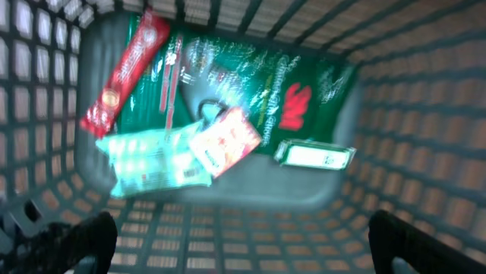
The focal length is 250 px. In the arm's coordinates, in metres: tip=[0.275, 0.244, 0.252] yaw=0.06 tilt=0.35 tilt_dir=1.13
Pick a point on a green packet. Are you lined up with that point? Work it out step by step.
Green packet: pixel (302, 153)
Where the gripper would land: (213, 137)
Error right in the image ≈ 0.114 m
Error up in the image ≈ -0.020 m
Image right, in the arm's axes = (cos(yaw), sin(yaw)) = (cos(0.06), sin(0.06)) = (0.998, 0.060)
Image up, in the arm's axes = (-sin(yaw), cos(yaw)) = (-0.060, 0.998)
Move = error right × image right + error up × image up = 0.114 × (0.998, 0.060) + (-0.020) × (-0.060, 0.998) = (0.115, -0.013) m
New position = tip + move = (0.275, 0.244) + (0.115, -0.013) = (0.390, 0.231) m
Length of the move = √(0.115² + (-0.013)²) = 0.116 m
Lined up (within 0.02 m)? 0.116 ≥ 0.02, so no
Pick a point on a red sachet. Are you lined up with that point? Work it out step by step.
Red sachet: pixel (150, 36)
Where the gripper would land: (213, 137)
Error right in the image ≈ -0.069 m
Error up in the image ≈ 0.116 m
Image right, in the arm's axes = (cos(yaw), sin(yaw)) = (cos(0.06), sin(0.06)) = (0.998, 0.060)
Image up, in the arm's axes = (-sin(yaw), cos(yaw)) = (-0.060, 0.998)
Move = error right × image right + error up × image up = -0.069 × (0.998, 0.060) + 0.116 × (-0.060, 0.998) = (-0.076, 0.112) m
New position = tip + move = (0.275, 0.244) + (-0.076, 0.112) = (0.199, 0.356) m
Length of the move = √((-0.076)² + 0.112²) = 0.135 m
Lined up (within 0.02 m)? 0.135 ≥ 0.02, so no
